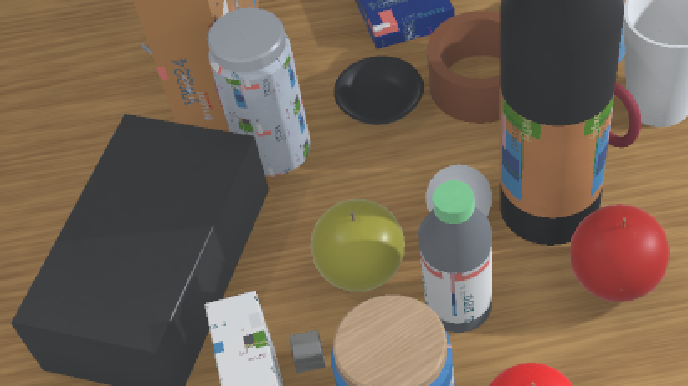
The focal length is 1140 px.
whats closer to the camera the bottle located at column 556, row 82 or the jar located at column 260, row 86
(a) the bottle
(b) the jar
a
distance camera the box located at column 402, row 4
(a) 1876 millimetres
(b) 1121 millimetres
b
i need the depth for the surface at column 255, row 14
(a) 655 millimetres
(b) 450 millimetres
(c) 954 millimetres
c
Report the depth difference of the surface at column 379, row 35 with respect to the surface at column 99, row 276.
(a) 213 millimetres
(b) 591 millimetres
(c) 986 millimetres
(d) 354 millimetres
a
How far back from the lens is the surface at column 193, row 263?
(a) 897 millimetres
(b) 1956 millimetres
a
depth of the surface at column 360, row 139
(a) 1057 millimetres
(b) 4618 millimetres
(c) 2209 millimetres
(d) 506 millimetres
a
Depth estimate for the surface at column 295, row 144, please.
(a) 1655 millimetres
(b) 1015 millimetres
b
